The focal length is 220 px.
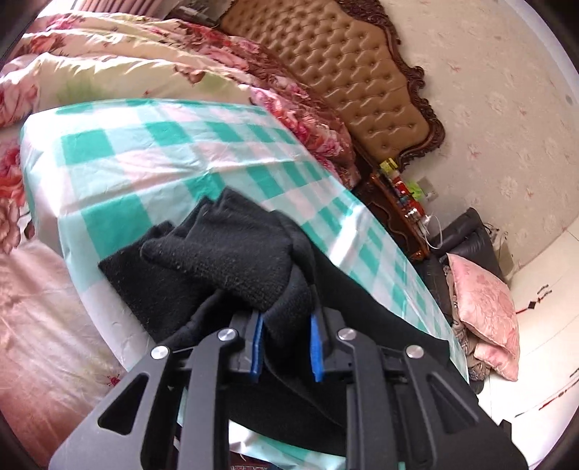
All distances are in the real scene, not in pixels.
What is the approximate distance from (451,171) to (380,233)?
46.87 inches

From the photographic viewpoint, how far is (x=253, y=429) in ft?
0.405

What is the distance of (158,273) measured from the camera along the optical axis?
5.26 inches

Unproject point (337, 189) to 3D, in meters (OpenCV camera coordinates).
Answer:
(0.131, -0.132, 0.581)

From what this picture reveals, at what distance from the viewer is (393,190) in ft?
3.925

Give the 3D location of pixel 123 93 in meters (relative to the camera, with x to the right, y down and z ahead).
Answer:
(-0.327, -0.288, 0.279)

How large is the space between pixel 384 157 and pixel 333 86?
59.9cm

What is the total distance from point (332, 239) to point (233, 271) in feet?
0.991

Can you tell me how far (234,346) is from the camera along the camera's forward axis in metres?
0.075

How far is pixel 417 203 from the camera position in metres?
1.236

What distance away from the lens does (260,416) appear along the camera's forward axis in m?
0.128

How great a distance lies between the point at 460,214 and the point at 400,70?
1105 mm

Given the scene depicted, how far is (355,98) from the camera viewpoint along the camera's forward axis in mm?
1232

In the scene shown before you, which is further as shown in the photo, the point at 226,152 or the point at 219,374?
the point at 226,152

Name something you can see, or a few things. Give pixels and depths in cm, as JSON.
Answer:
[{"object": "checked cloth", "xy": [145, 174], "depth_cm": 17.9}]

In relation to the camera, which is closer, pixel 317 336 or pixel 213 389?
pixel 213 389

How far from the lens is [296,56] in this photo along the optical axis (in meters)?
1.239

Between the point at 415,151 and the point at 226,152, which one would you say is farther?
the point at 415,151
